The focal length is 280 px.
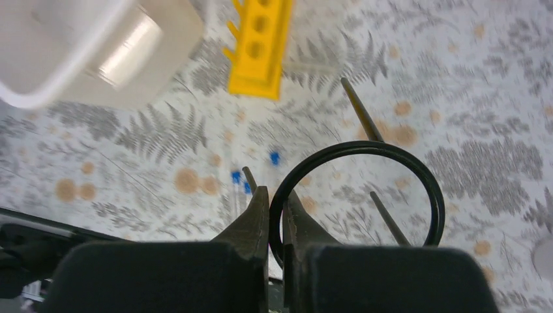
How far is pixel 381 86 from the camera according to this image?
403mm

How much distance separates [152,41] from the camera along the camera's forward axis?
0.30 meters

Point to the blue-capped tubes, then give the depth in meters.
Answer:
(274,158), 0.416 meters

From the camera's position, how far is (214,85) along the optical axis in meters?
0.43

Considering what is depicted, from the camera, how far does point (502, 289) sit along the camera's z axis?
381 millimetres

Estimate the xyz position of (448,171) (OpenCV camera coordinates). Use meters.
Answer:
(0.236, 0.016, 0.391)

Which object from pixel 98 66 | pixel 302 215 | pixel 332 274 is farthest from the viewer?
pixel 98 66

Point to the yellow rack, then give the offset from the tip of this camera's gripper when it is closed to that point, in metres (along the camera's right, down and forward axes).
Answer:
(261, 39), offset (-0.021, -0.161, 0.183)

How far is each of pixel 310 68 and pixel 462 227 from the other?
31.1 cm

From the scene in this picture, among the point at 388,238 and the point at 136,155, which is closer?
the point at 388,238

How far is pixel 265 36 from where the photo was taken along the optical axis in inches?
13.07

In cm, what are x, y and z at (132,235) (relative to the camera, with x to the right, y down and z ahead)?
(-23.7, 12.2, 45.2)

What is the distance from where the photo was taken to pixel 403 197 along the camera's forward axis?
39.8cm

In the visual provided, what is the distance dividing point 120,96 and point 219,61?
0.15 meters

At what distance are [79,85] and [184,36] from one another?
6.49 inches

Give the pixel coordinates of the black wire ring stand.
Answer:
(357,146)

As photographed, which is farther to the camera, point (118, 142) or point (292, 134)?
point (118, 142)

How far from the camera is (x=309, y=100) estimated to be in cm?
41.6

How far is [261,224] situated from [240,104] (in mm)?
357

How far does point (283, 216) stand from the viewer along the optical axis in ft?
0.33
